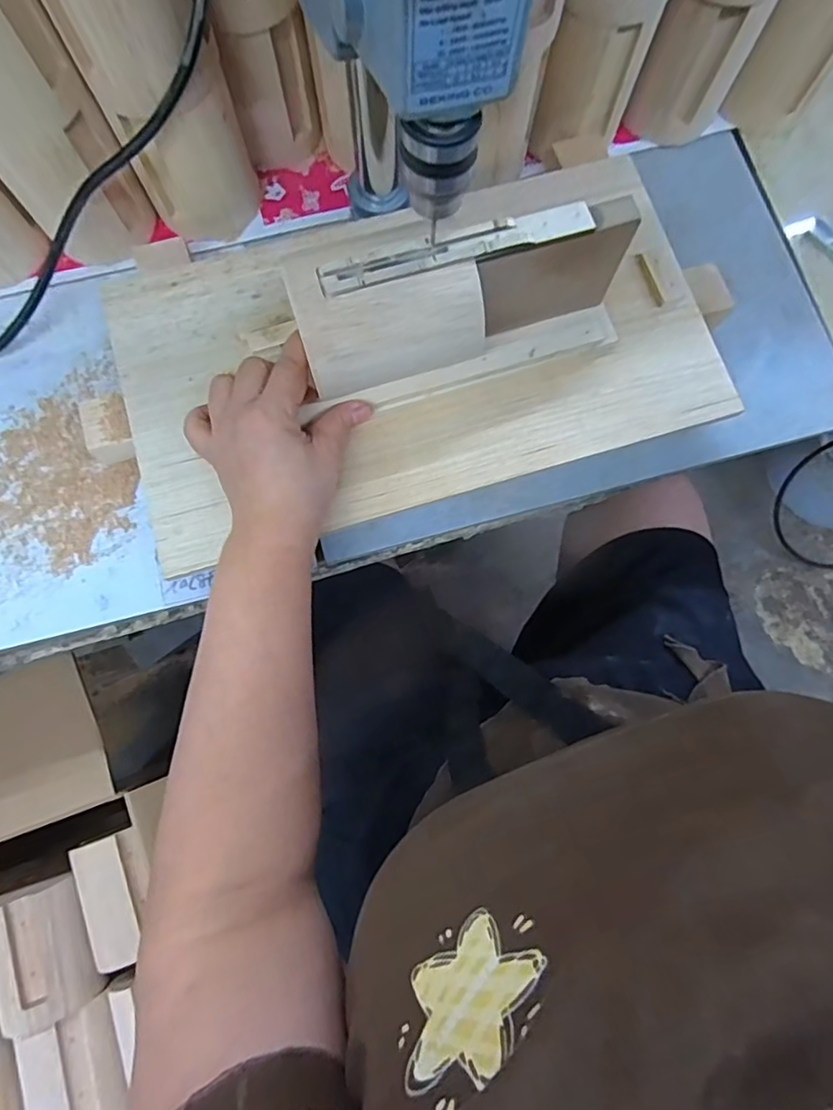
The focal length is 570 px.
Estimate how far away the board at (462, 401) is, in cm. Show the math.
Edges: (132, 434), (683, 270)
Physical size ≈ 38.0 cm
Size in pixels = √((683 - 132)² + (434 - 270)²) = 575 px
Distance = focal length × physical size / size in pixels = 570 × 38.0 / 575 = 37.7 cm
